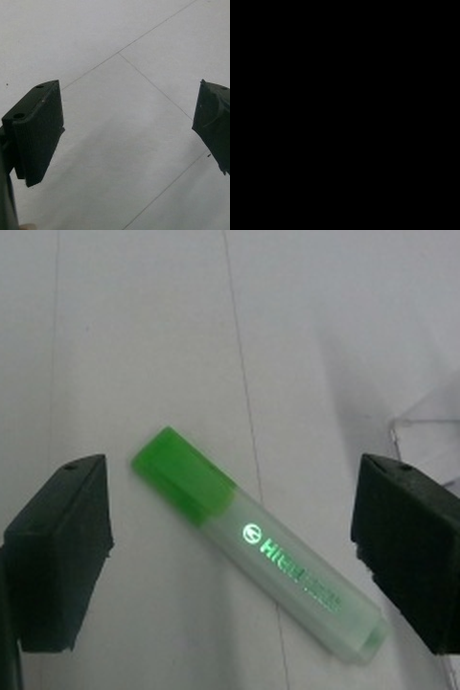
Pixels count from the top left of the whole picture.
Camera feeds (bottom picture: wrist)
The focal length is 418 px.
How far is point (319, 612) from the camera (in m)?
0.158
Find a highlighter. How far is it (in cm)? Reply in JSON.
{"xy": [260, 549], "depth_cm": 16.3}
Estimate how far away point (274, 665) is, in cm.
16.2
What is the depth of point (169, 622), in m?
0.162
